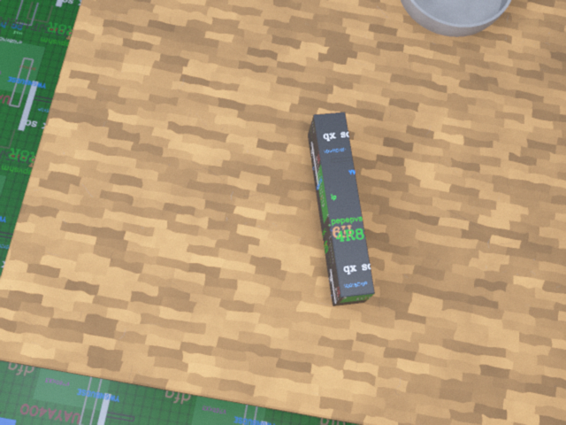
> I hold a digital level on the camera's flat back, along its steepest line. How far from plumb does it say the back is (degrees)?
73
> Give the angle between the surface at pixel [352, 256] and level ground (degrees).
0
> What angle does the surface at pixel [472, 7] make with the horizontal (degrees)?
0
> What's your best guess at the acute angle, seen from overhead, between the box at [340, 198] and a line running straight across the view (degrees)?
83
